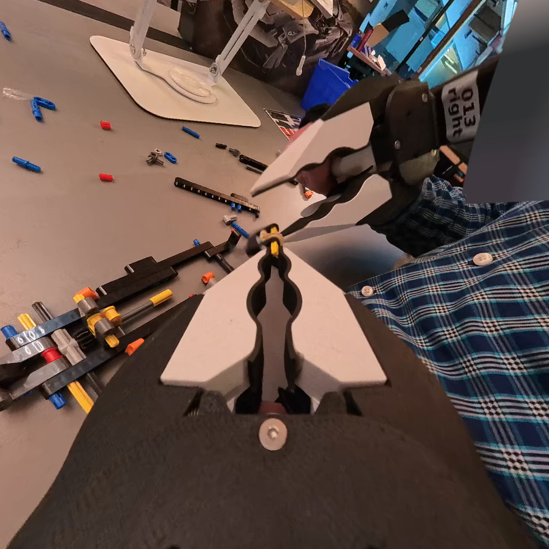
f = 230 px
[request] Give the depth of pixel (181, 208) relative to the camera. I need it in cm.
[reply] Approximately 24.5 cm.
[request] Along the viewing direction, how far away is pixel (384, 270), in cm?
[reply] It's 39.2 cm away.
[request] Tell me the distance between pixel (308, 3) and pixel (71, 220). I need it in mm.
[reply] Estimated: 467 mm.
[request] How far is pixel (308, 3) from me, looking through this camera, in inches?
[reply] 14.1 in from the camera.
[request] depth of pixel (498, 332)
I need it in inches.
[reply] Close to 5.1 in.
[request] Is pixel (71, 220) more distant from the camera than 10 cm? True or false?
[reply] true
